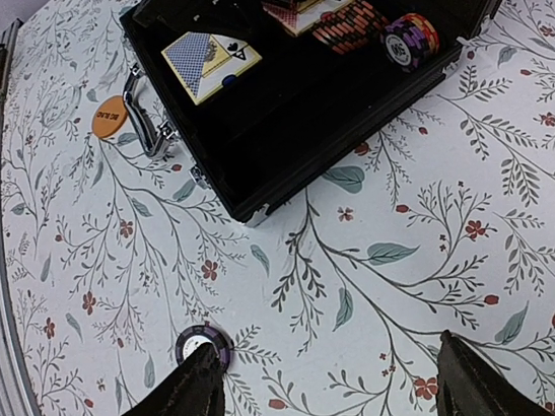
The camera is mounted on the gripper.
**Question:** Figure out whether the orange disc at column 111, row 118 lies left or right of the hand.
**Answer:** Left, no doubt.

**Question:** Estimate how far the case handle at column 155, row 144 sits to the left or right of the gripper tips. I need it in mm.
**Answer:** About 137 mm left.

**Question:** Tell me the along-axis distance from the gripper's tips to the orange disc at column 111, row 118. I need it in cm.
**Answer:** About 23.3 cm, forward only.

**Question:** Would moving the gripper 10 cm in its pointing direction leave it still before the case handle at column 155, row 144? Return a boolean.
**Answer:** true

